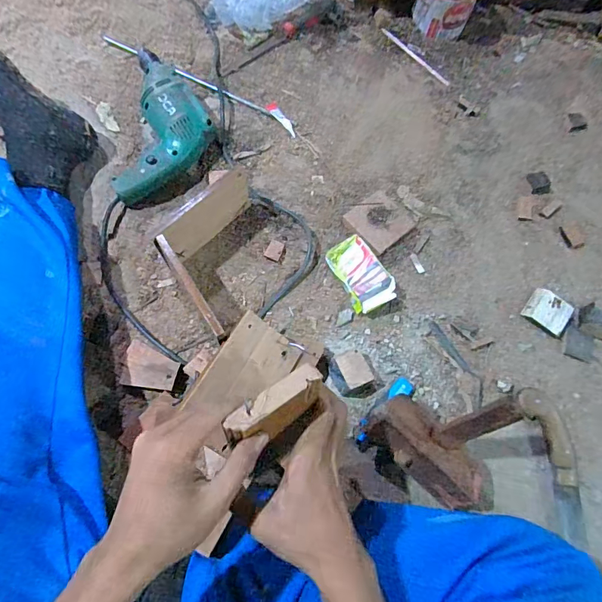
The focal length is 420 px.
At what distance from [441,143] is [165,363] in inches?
21.89

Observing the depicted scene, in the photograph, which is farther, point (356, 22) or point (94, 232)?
point (356, 22)

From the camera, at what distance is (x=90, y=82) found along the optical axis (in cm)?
70.9

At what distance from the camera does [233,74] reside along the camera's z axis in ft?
2.390

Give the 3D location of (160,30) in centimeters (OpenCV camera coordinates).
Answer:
(-25.8, -49.5, 76.6)

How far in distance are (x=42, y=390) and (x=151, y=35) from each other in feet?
2.168

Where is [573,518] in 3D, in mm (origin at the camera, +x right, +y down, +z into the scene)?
(320, 256, 493)

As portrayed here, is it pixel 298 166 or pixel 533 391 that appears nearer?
pixel 533 391

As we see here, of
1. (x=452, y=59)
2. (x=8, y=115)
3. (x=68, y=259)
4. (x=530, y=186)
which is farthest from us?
(x=452, y=59)

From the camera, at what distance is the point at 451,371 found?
548 millimetres

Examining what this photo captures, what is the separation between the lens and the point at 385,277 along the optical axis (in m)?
0.560

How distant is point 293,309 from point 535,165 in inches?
19.16

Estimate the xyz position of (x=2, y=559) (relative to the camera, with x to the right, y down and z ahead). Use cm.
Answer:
(-25.5, 22.0, 35.7)

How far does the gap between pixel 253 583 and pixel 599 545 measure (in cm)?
40.4

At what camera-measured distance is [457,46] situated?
80.1 centimetres

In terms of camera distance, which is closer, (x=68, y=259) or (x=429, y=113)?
(x=68, y=259)

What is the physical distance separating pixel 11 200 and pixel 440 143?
631mm

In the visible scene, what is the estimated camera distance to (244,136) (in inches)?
26.44

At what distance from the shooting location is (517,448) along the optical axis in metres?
0.526

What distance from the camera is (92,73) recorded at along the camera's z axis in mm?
718

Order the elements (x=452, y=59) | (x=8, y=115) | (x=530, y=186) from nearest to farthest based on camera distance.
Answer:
(x=8, y=115) < (x=530, y=186) < (x=452, y=59)

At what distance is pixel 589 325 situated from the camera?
57.6 centimetres

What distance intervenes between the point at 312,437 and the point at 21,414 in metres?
0.289
